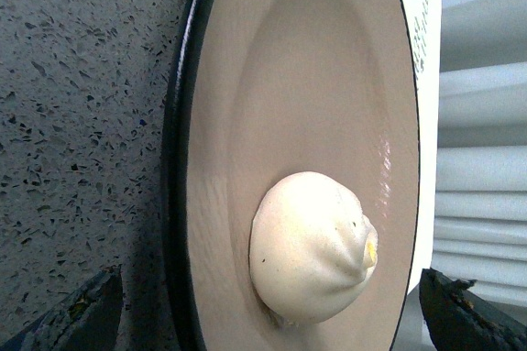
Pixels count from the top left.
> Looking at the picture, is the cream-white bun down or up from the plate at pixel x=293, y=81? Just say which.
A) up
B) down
B)
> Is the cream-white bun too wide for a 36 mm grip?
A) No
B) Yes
B)
